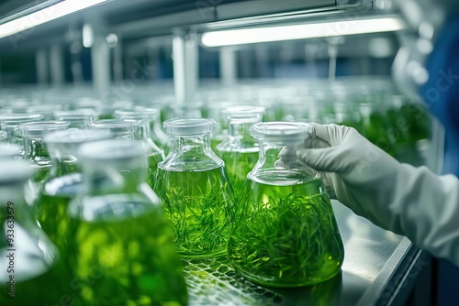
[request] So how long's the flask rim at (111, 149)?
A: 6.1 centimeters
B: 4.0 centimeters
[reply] A
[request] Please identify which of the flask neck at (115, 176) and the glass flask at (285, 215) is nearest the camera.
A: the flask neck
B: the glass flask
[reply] A
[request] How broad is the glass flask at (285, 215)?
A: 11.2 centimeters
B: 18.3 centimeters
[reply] A
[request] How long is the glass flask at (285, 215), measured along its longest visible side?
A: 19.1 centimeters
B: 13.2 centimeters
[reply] A
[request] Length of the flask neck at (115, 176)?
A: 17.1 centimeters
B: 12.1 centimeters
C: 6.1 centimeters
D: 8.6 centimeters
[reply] C
